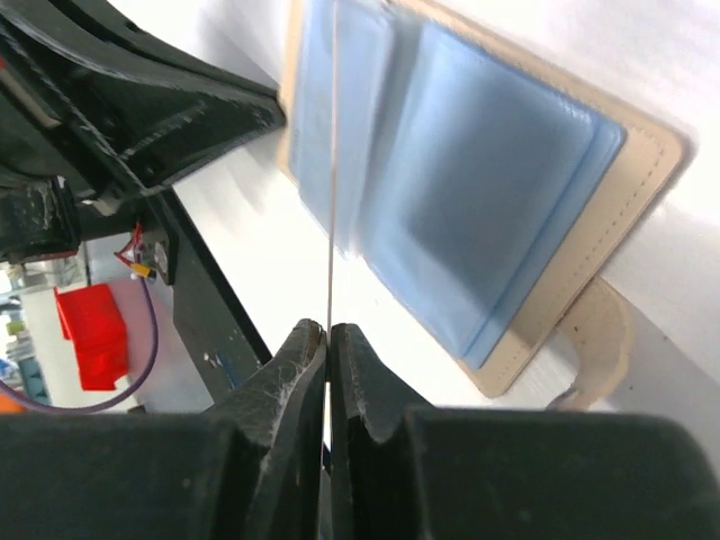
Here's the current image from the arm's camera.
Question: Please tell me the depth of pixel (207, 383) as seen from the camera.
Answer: About 46.1 centimeters.

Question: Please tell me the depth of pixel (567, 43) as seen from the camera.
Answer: About 12.8 centimeters.

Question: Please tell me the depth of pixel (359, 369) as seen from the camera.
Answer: About 9.8 centimeters.

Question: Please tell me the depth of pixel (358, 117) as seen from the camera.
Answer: About 18.9 centimeters.

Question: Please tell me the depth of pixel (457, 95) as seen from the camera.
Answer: About 15.6 centimeters.

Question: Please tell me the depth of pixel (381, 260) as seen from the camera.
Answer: About 20.7 centimeters.

